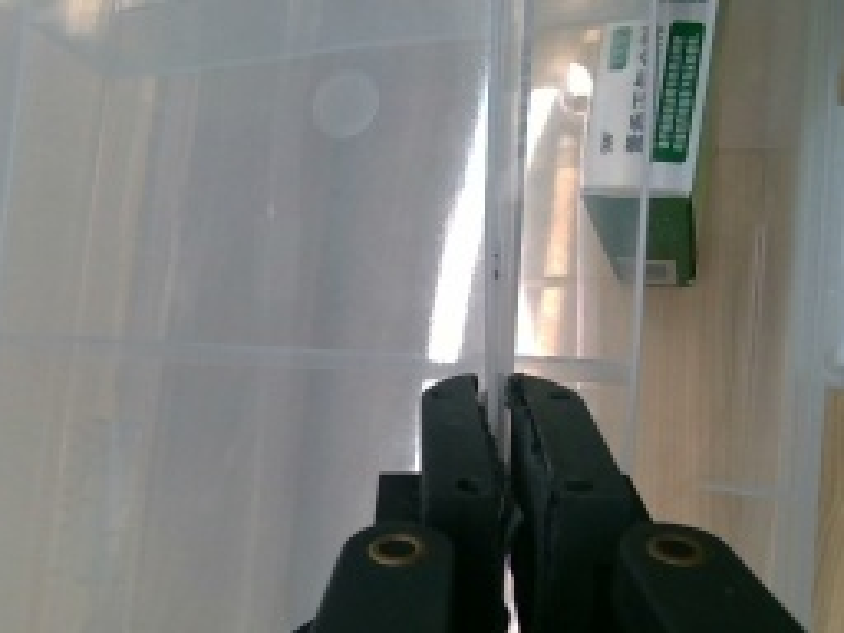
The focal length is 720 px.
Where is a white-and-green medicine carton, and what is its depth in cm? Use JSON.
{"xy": [634, 153], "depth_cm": 17.7}
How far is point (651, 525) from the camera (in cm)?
7.8
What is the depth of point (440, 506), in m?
0.084
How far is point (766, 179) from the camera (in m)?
0.256
